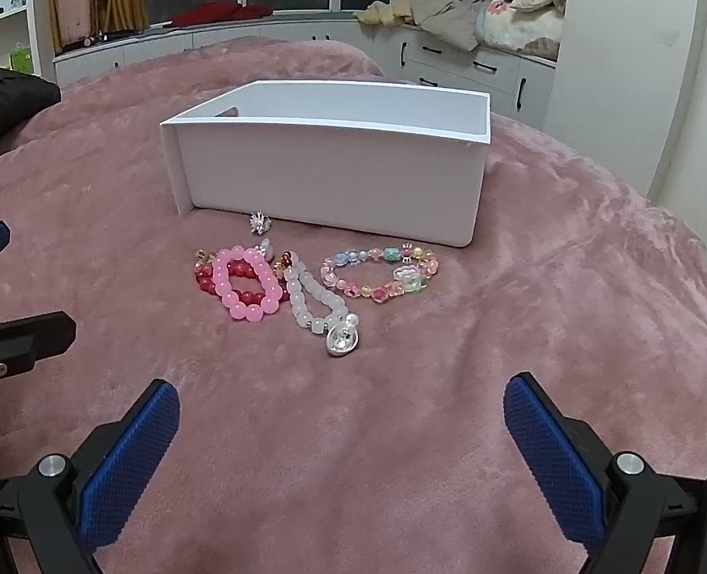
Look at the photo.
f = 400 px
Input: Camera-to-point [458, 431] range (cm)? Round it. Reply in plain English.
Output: Somewhere near 19 centimeters.
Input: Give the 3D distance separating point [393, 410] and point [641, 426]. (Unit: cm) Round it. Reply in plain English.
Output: 14 centimeters or so.
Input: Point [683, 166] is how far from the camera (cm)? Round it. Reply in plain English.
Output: Depth: 74 centimeters.
